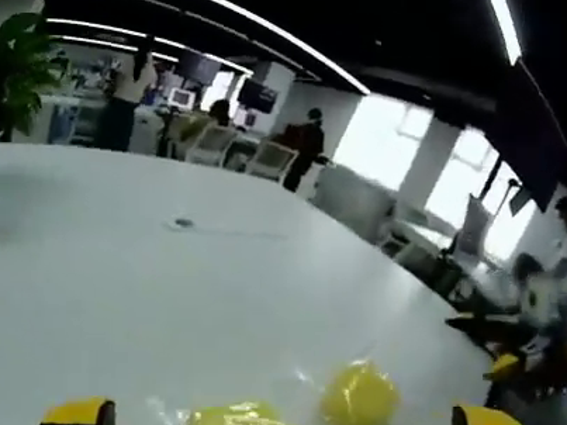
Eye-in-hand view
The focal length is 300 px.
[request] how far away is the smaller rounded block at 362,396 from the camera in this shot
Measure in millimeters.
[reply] 245
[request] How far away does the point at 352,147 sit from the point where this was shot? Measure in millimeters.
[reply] 5663
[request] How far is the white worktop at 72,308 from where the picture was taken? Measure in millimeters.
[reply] 246
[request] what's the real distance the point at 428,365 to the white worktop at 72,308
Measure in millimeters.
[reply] 531
